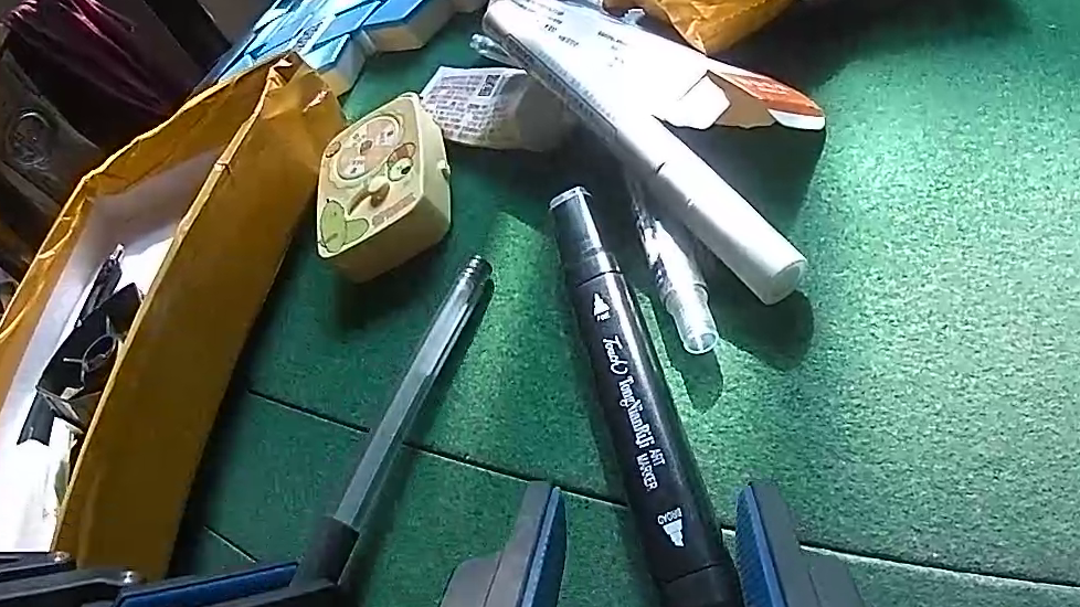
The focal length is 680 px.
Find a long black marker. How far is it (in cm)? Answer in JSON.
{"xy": [689, 563], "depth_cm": 11.8}
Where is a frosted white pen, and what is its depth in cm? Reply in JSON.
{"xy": [560, 55], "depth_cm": 18.9}
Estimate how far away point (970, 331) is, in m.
0.136
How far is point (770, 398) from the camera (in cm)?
14.4
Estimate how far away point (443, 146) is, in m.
0.222
